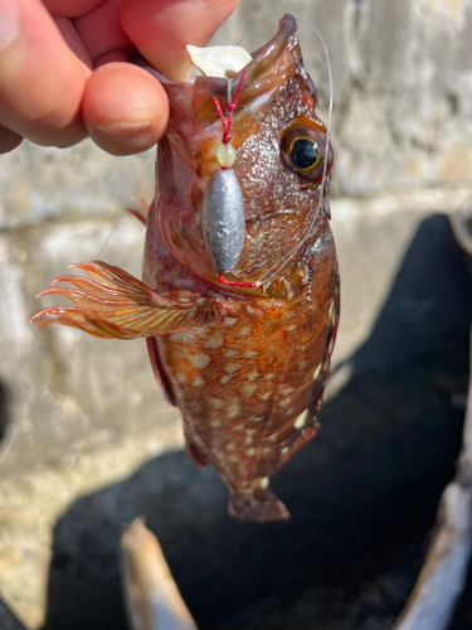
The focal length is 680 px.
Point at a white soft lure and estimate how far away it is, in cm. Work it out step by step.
Position in the image: (219, 59)
Endpoints: (190, 58), (251, 61)
Apparent size = √((251 − 190)² + (61 − 58)²) = 61 px
Physical size ≈ 1.5 cm
Distance = focal length × physical size ÷ apparent size = 680 × 1.5 ÷ 61 = 16.7 cm
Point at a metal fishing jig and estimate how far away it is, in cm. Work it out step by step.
Position in the image: (224, 202)
Endpoints: (222, 280), (229, 81)
Apparent size = √((229 − 222)² + (280 − 81)²) = 199 px
Physical size ≈ 4.5 cm
Distance = focal length × physical size ÷ apparent size = 680 × 4.5 ÷ 199 = 15.4 cm
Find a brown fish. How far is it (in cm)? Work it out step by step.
Position in the image: (214, 321)
Endpoints: (229, 510), (286, 15)
Apparent size = √((286 − 229)² + (510 − 15)²) = 498 px
Physical size ≈ 13.6 cm
Distance = focal length × physical size ÷ apparent size = 680 × 13.6 ÷ 498 = 18.6 cm
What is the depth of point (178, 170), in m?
0.17
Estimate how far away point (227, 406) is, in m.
0.21
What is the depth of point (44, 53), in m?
0.15
